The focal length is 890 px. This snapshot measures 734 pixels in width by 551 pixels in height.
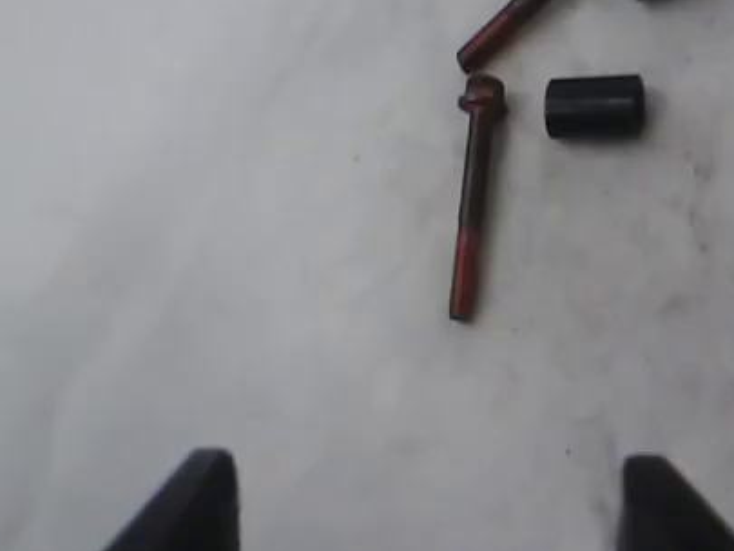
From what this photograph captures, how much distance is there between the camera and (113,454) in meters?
0.378

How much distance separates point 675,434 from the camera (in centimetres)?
26.0

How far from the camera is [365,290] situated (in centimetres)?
32.5

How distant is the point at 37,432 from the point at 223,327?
10.7 cm

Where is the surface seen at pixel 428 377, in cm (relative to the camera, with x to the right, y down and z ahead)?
(2.1, 3.5, 30.6)

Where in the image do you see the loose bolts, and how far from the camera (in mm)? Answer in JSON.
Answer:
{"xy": [475, 194], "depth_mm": 301}

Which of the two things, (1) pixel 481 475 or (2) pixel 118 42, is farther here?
(2) pixel 118 42

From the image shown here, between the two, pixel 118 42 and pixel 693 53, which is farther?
pixel 118 42

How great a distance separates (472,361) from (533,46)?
110 mm

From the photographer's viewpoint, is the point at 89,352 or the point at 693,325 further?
the point at 89,352

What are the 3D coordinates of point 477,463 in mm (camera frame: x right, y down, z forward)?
(36, 61, 293)

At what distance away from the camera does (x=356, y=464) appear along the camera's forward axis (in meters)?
0.316

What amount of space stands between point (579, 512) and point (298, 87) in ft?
0.631

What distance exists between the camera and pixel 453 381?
0.301m

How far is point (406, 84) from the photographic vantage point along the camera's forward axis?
329mm

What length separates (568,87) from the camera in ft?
0.921

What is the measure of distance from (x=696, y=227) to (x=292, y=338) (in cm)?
15.3

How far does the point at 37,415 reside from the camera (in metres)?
0.405
